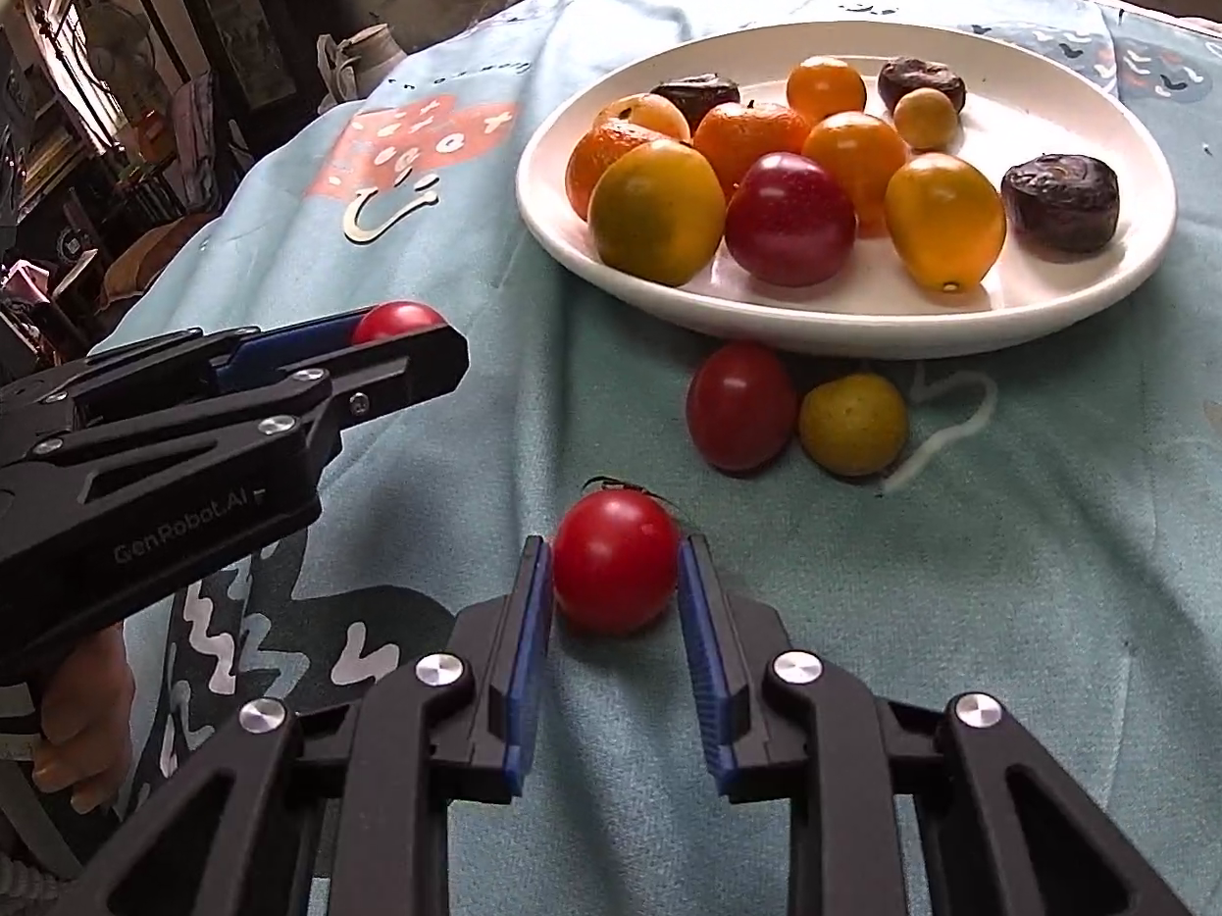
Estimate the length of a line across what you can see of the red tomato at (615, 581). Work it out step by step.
Actual size ≈ 3.0 cm
Endpoints: (615, 489), (615, 634)
Size in the image = 634 - 489 = 145 px
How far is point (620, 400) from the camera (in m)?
0.18
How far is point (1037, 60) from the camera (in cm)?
20.2
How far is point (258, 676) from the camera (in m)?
0.14
